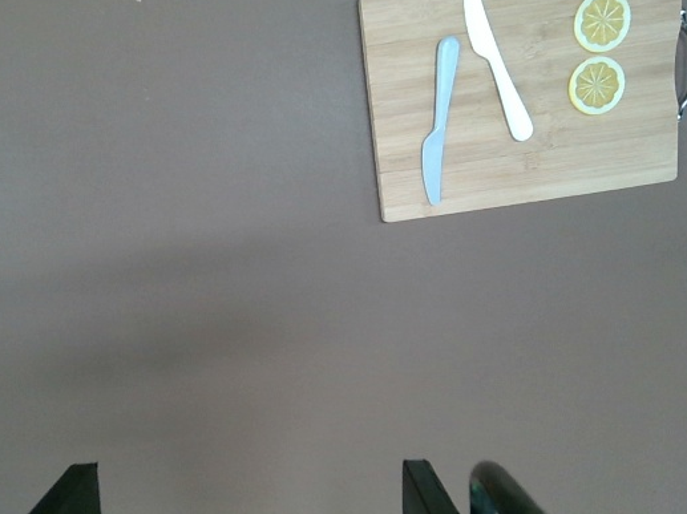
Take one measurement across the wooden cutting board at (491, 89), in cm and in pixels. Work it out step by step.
Real size ≈ 33.3 cm
Edge pixels: (369, 107), (674, 63)
Size in pixels = √((674 − 369)² + (107 − 63)²) = 308 px
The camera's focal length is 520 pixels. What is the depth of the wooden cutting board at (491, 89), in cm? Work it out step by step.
Depth = focal length × real size ÷ size in pixels = 520 × 33.3 ÷ 308 = 56.2 cm
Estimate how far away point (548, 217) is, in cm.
59.0
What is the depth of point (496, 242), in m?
0.59
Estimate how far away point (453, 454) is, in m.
0.65
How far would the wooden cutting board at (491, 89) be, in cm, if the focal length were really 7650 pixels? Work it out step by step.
Depth = focal length × real size ÷ size in pixels = 7650 × 33.3 ÷ 308 = 827.1 cm
